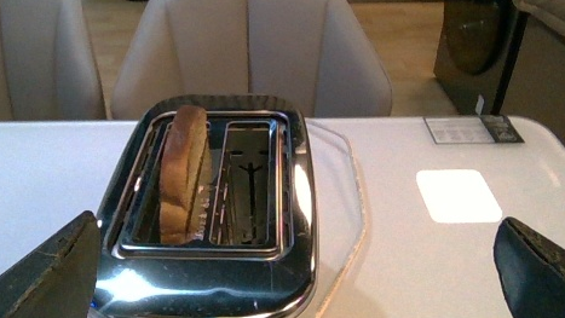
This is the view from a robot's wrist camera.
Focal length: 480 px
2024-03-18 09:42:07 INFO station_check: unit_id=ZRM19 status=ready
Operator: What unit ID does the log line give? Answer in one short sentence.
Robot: The unit ID is ZRM19.
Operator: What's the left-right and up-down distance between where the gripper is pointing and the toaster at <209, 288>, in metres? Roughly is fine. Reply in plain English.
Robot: Getting the TCP in line with the toaster at <209, 288> takes 0.04 m to the left and 0.16 m down.
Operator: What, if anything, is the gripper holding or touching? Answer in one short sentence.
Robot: The gripper is not holding or touching anything.
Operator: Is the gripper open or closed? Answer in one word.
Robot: Open
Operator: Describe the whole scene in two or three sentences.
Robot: A shiny toaster with a slice of bread in one of its two slots sits on a white table, with a pale cord running beside it. A white square and a flat grey and black item lie on the right side of the table. Light-coloured chairs stand behind the table on a wooden-looking floor.
